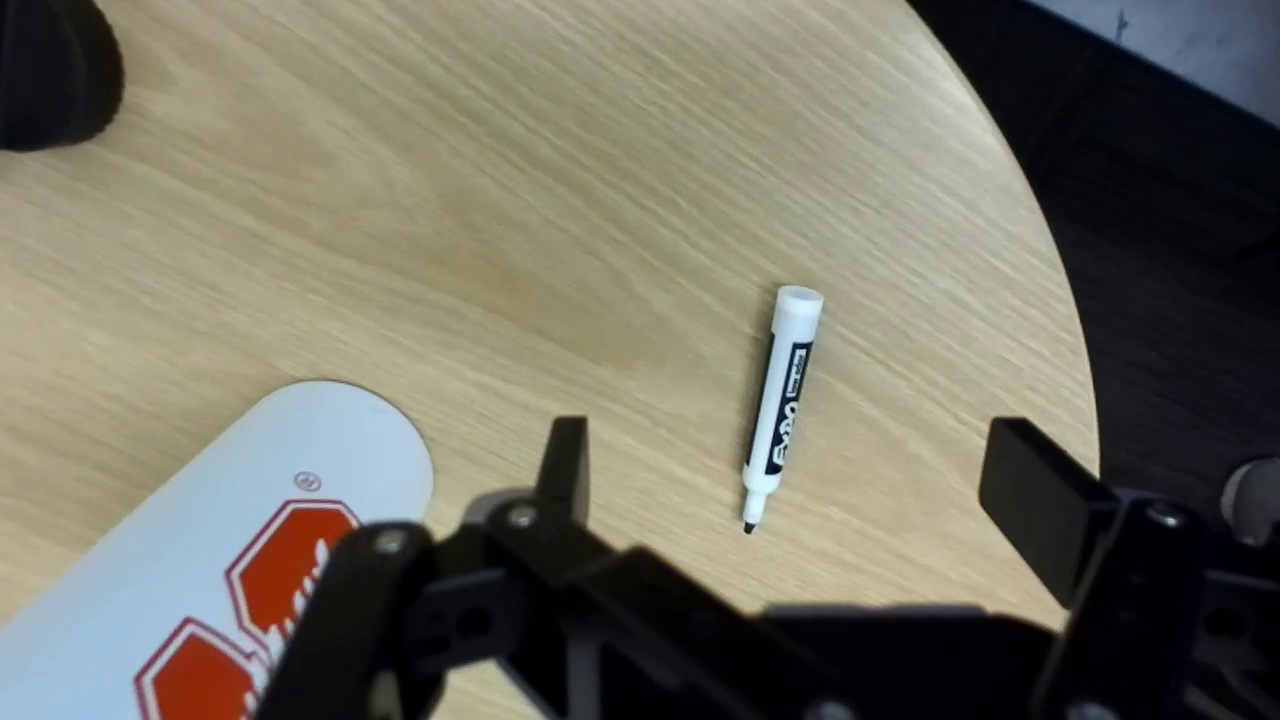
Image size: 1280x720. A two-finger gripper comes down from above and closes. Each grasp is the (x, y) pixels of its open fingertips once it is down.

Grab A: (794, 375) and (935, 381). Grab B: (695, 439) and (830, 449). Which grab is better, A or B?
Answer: B

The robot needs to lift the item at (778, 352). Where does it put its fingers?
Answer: [[727, 412], [811, 424]]

